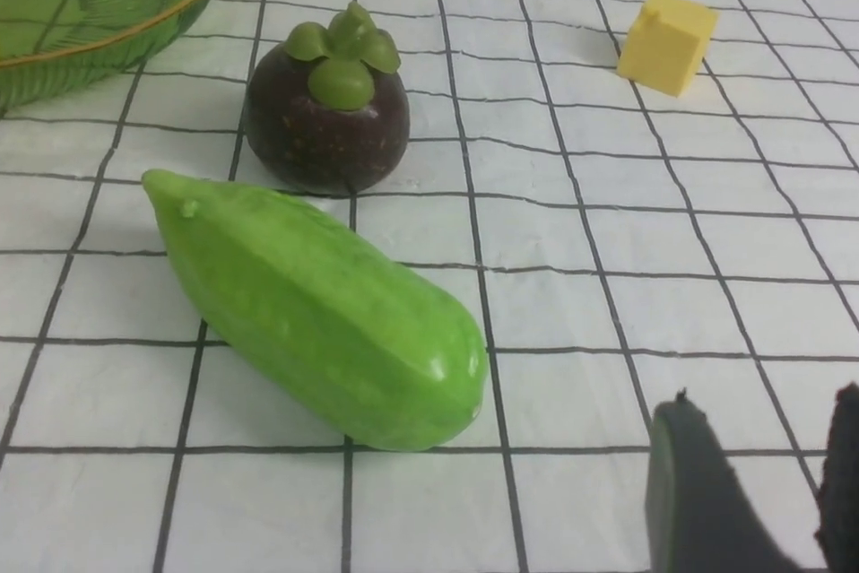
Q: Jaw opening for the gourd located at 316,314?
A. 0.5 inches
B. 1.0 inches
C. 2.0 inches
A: C
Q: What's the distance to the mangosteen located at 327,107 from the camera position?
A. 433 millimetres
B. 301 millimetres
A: B
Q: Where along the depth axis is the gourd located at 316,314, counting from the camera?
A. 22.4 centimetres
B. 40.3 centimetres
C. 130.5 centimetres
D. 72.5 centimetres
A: A
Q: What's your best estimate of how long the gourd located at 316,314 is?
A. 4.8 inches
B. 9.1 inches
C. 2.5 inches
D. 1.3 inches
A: A
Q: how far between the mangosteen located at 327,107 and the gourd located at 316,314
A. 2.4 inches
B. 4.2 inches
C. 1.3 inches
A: B
